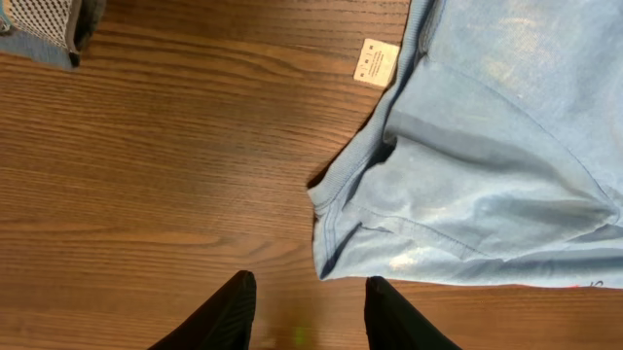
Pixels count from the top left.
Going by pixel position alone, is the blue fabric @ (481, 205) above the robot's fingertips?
yes
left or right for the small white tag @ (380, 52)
right
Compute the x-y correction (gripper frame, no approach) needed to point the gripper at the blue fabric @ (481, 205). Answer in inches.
right 5.6 in; down 2.6 in
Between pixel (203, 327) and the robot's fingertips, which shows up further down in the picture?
pixel (203, 327)
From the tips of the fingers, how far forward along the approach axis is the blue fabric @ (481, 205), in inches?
~6.1 in
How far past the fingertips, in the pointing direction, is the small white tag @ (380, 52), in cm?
~14.2 cm
